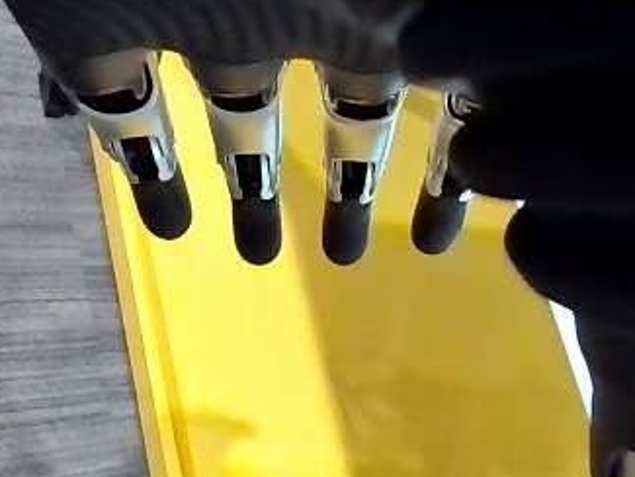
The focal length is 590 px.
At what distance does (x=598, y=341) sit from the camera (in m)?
0.063

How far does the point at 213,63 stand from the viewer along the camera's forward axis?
0.313 feet

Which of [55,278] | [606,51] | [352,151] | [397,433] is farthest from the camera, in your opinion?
[55,278]

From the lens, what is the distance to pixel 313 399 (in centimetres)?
45.8

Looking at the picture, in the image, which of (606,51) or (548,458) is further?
(548,458)

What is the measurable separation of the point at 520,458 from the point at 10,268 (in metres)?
0.530

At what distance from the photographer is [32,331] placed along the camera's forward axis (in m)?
0.600

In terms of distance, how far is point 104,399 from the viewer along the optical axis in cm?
59.3

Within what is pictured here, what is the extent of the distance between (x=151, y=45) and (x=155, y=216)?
0.083 m

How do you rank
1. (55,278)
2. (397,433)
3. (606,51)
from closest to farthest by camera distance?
(606,51)
(397,433)
(55,278)

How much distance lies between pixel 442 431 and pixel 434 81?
46.6 centimetres

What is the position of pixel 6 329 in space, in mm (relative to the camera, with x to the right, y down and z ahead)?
(-297, 90, 592)

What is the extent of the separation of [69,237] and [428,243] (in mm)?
555

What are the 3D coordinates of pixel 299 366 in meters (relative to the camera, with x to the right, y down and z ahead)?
(-0.015, 0.103, 0.468)

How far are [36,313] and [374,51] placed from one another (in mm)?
604

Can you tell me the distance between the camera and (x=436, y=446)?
0.474m

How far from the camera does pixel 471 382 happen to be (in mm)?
521

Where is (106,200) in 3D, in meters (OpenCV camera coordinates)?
(-0.231, -0.037, 0.694)

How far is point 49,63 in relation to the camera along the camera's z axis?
9.7 centimetres

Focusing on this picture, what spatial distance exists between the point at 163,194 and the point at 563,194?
123 millimetres

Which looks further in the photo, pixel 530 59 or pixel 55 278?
pixel 55 278

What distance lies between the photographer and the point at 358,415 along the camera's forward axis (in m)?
0.462

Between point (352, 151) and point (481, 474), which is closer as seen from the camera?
point (352, 151)
